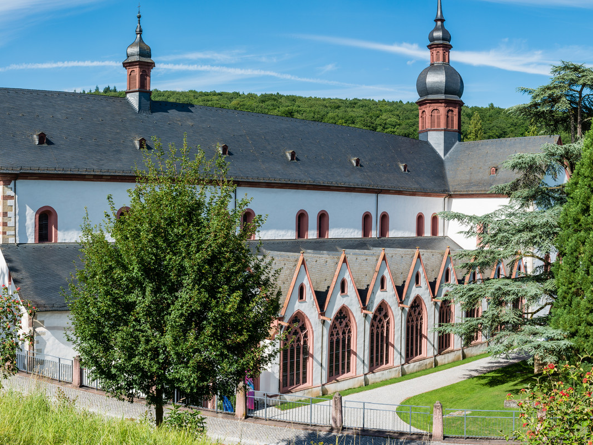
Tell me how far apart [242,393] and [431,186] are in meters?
27.6

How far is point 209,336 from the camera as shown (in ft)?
42.0

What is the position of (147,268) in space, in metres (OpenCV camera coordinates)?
(-2.95, 0.90, 13.19)

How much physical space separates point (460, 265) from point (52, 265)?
1802 centimetres

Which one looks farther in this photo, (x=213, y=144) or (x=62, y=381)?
(x=213, y=144)

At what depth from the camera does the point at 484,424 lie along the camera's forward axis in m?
21.5

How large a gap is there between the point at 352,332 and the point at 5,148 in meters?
16.9

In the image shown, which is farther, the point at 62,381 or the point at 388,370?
the point at 388,370

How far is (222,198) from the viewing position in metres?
14.0

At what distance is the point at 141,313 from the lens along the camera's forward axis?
1276cm

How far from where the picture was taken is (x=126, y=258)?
42.7 ft

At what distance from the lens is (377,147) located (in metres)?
43.8

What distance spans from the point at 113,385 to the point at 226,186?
15.7ft

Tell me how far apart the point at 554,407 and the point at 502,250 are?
798 inches

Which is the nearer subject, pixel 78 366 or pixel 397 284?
pixel 78 366

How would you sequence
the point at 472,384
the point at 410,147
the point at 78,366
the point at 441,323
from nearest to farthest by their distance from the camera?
the point at 78,366 < the point at 472,384 < the point at 441,323 < the point at 410,147

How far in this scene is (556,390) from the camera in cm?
940

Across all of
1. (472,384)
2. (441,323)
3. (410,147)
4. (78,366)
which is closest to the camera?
(78,366)

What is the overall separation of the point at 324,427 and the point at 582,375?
1045 cm

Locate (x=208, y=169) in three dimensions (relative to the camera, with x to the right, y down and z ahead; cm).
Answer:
(-198, -118, 1494)

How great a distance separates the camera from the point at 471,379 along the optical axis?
1166 inches

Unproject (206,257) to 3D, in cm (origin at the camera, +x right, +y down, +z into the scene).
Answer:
(-178, 69, 1315)

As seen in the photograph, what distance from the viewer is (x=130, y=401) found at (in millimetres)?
14350
